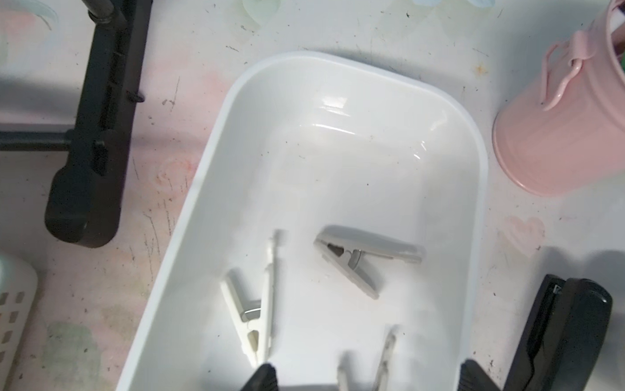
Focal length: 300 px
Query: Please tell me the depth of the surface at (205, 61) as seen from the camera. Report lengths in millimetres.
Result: 275 mm.
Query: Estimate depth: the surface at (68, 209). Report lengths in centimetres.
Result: 21.8 cm.
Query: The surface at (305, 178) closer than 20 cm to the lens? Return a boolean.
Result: False
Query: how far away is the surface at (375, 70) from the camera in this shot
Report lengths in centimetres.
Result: 18.9 cm.
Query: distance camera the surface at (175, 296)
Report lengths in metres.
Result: 0.172 m.
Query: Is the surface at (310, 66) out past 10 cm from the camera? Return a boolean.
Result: True
